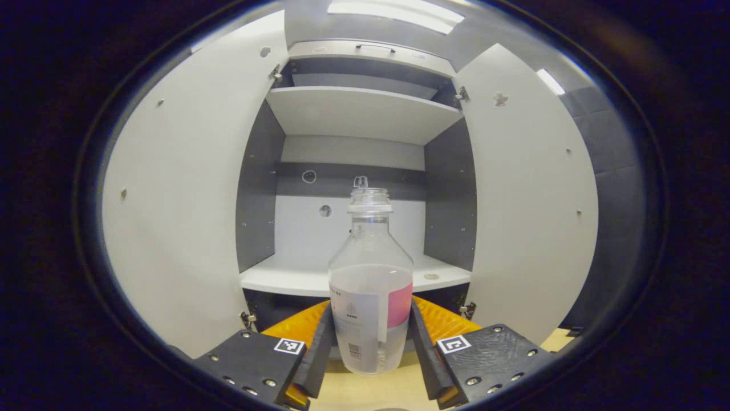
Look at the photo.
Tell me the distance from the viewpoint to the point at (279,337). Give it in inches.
2.9 in
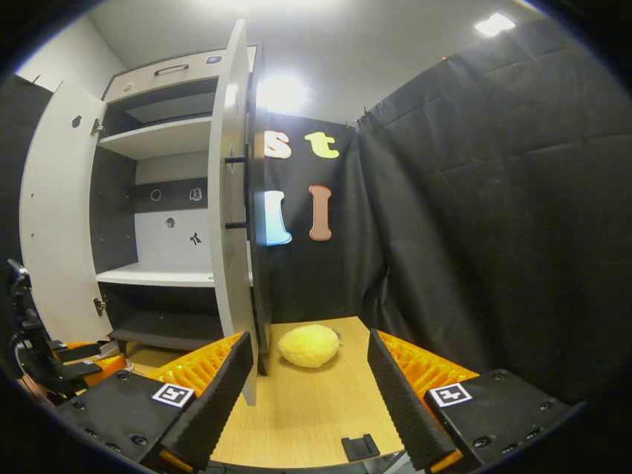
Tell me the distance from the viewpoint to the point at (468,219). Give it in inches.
29.1 in
